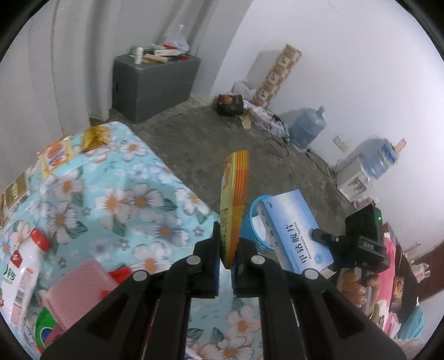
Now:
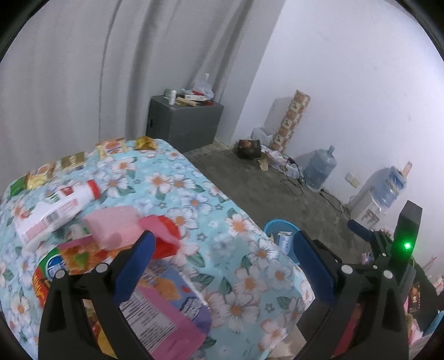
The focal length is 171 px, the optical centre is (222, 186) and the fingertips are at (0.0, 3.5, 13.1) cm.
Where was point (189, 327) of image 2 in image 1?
out of view
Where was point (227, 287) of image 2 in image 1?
[219, 336]
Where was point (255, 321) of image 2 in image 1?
[249, 358]
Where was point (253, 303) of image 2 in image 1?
[247, 344]
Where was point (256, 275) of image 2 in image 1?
[249, 315]
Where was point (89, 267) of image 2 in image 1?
out of view
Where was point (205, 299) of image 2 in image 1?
[198, 353]
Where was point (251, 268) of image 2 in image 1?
[243, 308]
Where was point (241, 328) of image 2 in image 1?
out of view
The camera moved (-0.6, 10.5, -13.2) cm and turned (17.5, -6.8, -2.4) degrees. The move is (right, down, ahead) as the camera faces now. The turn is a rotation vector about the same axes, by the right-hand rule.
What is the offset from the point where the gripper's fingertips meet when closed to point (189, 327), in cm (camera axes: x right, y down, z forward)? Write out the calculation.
In image 1: out of view, so can't triangulate
Estimated depth ~ 15.2 cm
Right of the camera ~ -4.0 cm
Down from the camera ~ 17.2 cm
Offset = (right, down, depth) - fingertips = (-4.0, 17.2, 15.2) - (0.0, 3.5, 13.1) = (-4.0, 13.7, 2.1) cm
Between the fingers? no
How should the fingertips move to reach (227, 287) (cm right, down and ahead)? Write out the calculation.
In image 1: (219, 336)
Lens distortion: too large to triangulate
Estimated depth ~ 22.6 cm
Right of the camera ~ 0.8 cm
Down from the camera ~ 15.3 cm
Offset = (right, down, depth) - fingertips = (0.8, 15.3, 22.6) - (0.0, 3.5, 13.1) = (0.8, 11.8, 9.5) cm
Between the fingers? no
